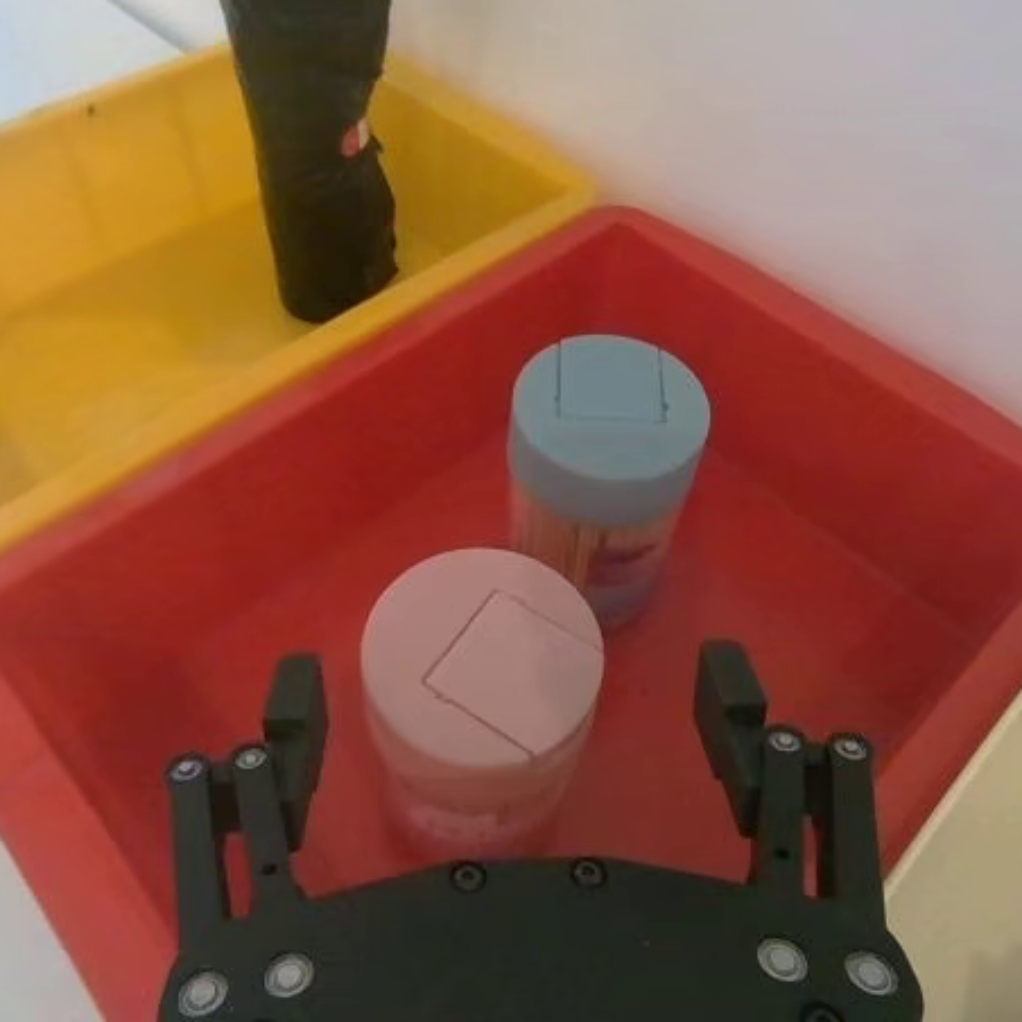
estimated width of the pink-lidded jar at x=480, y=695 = 2 in.
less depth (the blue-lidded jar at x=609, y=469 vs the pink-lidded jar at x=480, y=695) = The pink-lidded jar.
